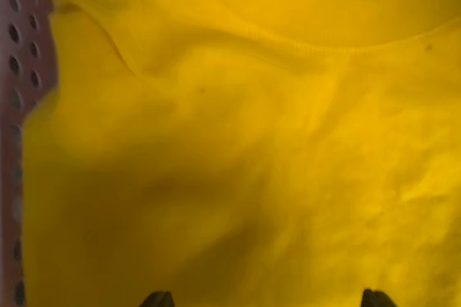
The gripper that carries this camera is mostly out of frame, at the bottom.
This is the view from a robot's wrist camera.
Query: In gripper coordinates, how is the mustard yellow t-shirt at (310, 149) offset from the fingertips in cm? Format: JSON Positive means right and down and forward.
Result: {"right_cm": 1.9, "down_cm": -1.9, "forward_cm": 5.8}
